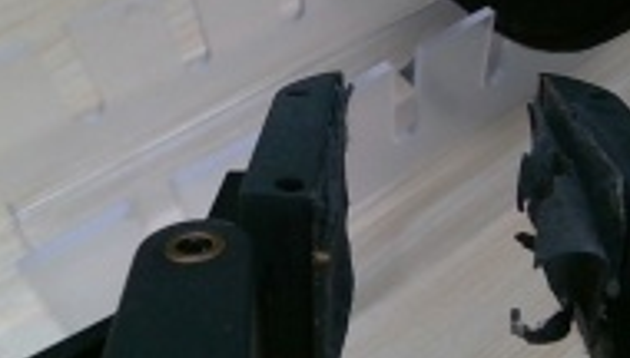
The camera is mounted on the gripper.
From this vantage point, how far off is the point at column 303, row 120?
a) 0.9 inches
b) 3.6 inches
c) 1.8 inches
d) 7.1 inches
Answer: b
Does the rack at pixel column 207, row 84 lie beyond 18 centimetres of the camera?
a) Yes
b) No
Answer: a
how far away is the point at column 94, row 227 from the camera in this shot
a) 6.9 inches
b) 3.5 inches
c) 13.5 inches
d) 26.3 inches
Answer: a
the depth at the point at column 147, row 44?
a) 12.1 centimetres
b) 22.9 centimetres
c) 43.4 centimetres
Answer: b
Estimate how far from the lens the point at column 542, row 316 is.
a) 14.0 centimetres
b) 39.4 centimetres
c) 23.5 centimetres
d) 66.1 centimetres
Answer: c
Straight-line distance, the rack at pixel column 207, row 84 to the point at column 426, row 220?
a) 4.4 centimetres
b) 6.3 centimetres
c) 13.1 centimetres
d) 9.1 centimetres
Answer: d
